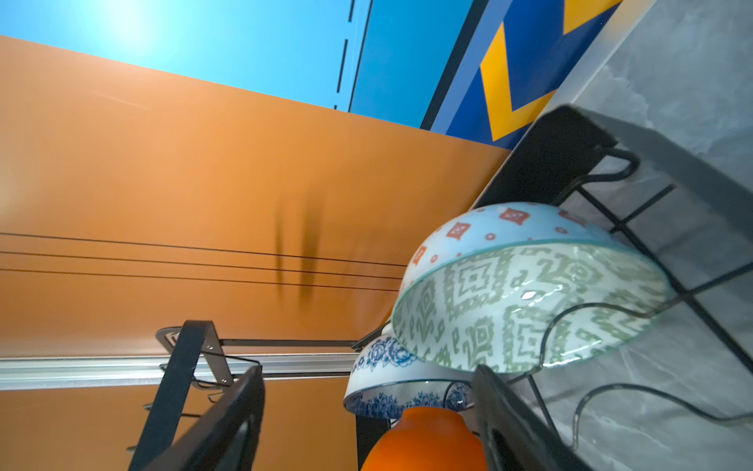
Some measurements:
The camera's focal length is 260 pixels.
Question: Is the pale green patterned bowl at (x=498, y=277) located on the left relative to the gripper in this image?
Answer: no

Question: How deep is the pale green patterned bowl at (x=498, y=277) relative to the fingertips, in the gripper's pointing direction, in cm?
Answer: roughly 8.3 cm

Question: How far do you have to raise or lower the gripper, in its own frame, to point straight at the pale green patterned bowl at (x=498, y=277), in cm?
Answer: 2.0 cm down

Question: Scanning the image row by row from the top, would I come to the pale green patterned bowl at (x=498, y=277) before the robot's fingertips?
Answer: yes

